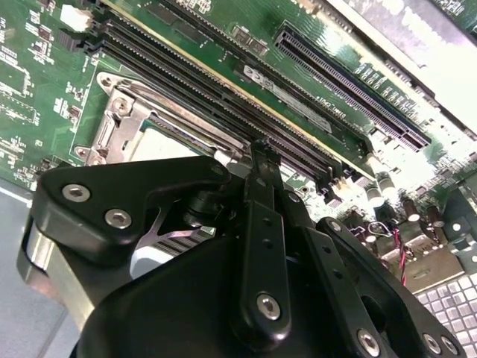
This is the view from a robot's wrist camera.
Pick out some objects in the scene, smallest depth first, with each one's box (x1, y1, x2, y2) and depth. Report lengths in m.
1. green computer motherboard: [0, 0, 477, 219], 0.162 m
2. red and black wire: [393, 229, 406, 286], 0.168 m

